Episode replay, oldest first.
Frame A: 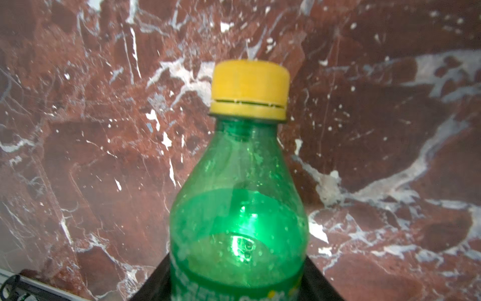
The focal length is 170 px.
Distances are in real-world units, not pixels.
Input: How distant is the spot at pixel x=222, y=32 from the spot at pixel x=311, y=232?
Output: 14.8 cm.
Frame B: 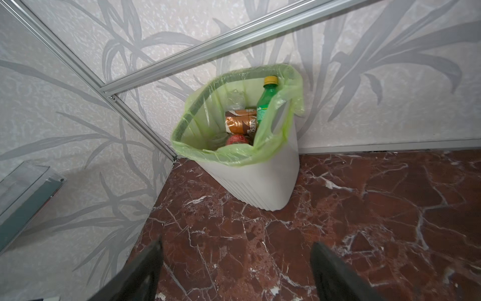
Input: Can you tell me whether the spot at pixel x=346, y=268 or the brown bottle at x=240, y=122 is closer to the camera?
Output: The spot at pixel x=346, y=268.
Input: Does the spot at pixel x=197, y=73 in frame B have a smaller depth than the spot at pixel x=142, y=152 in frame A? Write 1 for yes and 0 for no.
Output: 0
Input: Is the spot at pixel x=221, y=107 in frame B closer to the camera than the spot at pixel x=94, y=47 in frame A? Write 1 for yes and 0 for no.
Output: 0
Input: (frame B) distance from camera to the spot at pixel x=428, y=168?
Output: 41.3 cm.
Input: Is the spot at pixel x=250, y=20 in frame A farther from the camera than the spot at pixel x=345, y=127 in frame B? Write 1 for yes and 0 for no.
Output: 0
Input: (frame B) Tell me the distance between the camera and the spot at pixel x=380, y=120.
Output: 45.6 cm.
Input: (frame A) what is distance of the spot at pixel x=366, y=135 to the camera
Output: 10.2 cm.
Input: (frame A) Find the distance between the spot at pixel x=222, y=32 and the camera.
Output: 11.6 cm.
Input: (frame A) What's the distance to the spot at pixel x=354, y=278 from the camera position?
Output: 12.3 cm.
